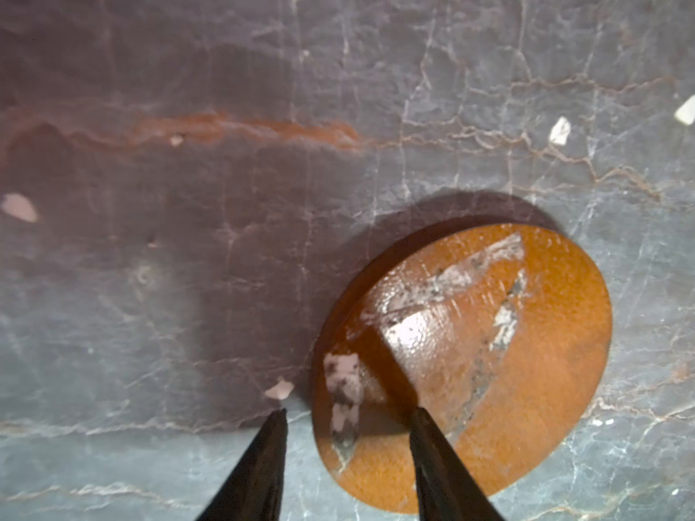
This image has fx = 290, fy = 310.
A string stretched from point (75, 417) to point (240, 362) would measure 4.9 centimetres.
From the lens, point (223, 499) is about 6.2 centimetres away.
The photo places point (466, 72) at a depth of 7.7 centimetres.
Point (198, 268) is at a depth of 8.0 centimetres.
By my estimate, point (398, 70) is 7.4 centimetres from the camera.
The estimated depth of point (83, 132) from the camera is 6.5 centimetres.
